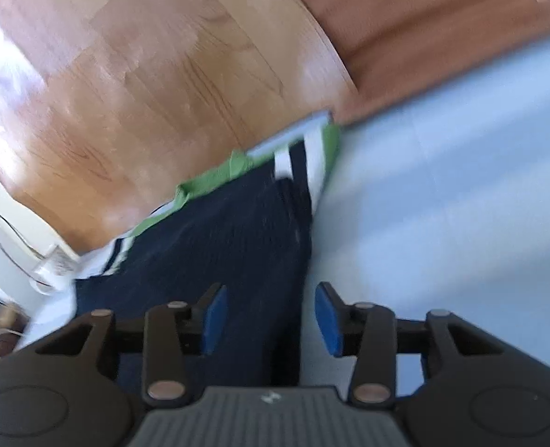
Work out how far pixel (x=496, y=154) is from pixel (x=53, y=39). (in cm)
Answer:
56.6 cm.
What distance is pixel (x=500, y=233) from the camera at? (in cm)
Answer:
19.6 cm.
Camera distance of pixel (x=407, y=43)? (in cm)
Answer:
33.0 cm.
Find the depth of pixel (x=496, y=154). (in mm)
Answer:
239 mm.
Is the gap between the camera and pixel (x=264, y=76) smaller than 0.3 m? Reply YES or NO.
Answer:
NO.
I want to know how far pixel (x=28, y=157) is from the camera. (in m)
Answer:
0.533 m.
